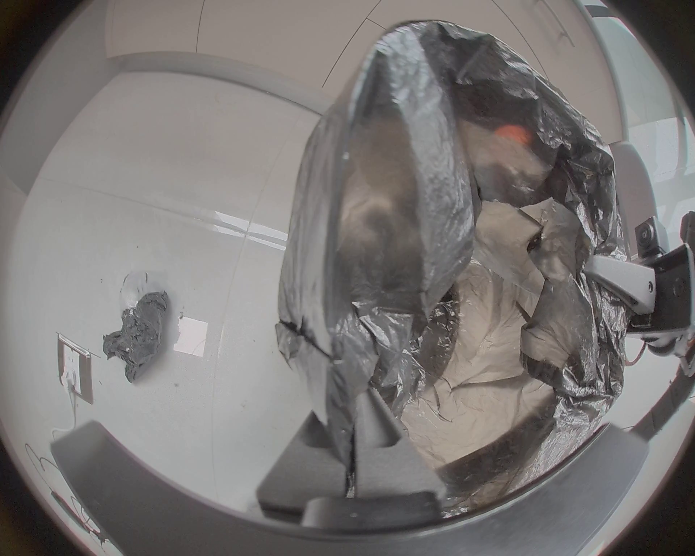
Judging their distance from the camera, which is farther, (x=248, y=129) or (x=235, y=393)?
(x=248, y=129)

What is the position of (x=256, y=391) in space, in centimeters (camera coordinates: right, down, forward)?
(-18.3, 22.8, 31.7)

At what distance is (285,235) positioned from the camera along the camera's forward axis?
15.32 inches

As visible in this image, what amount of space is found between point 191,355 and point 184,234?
0.230 meters

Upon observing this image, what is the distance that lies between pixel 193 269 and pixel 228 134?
336mm

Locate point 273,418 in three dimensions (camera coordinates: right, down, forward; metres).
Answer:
(-0.158, 0.298, 0.322)

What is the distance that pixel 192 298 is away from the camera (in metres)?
0.284

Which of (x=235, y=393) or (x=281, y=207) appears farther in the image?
(x=281, y=207)

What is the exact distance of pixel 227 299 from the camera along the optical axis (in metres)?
0.317

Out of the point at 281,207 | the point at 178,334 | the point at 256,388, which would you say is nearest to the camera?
the point at 178,334

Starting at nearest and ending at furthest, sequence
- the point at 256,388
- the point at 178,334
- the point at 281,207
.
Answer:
the point at 178,334
the point at 256,388
the point at 281,207

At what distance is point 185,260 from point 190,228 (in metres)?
0.065

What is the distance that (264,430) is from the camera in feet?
1.009

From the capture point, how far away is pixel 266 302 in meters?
0.353

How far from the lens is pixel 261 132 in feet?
1.235

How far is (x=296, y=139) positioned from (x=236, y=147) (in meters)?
0.162

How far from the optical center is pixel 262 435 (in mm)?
304

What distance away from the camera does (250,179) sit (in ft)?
1.175

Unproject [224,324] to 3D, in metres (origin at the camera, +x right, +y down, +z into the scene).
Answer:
(-0.232, 0.088, 0.309)

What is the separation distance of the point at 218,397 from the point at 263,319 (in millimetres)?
184

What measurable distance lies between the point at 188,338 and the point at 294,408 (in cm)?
25.8

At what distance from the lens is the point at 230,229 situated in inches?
13.02

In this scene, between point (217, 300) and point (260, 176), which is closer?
point (217, 300)
